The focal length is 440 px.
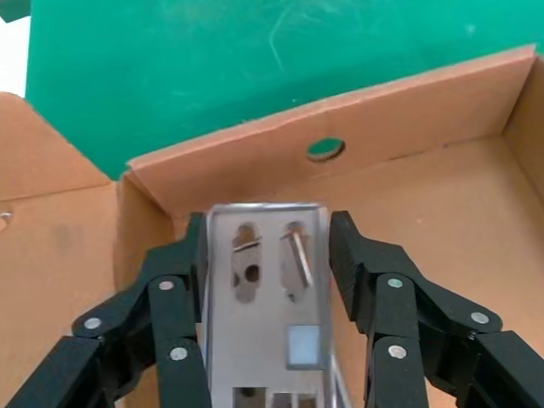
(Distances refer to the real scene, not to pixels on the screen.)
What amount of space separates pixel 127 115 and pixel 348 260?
185mm

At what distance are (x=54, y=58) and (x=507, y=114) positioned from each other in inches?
11.01

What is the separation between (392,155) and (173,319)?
0.159 m

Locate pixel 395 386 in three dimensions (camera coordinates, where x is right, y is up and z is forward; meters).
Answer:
(0.024, -0.035, 0.085)

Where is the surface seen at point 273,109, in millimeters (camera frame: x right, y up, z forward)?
(0, 53, 249)

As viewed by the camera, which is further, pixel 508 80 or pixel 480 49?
pixel 480 49

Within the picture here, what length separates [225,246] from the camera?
0.160 metres

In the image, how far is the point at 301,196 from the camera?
229 mm

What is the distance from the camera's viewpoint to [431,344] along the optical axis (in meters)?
0.111

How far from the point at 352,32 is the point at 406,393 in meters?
0.229

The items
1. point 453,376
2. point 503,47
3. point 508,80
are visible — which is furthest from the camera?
point 503,47

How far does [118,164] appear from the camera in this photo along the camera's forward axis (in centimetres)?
24.9

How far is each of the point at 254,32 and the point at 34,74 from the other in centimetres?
15.4

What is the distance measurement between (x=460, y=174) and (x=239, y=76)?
0.441 ft

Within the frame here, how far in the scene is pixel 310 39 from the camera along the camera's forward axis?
10.51 inches

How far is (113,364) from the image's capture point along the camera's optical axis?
3.97 inches

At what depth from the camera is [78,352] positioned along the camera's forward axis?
0.300ft

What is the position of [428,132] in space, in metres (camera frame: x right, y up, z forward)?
(0.074, 0.034, 0.216)

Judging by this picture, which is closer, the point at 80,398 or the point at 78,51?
the point at 80,398

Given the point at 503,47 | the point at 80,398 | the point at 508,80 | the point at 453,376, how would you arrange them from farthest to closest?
the point at 503,47 → the point at 508,80 → the point at 453,376 → the point at 80,398

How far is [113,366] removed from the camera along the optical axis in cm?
10.1

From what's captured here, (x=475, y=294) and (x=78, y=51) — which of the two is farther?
(x=78, y=51)

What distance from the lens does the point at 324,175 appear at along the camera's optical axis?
0.230 meters
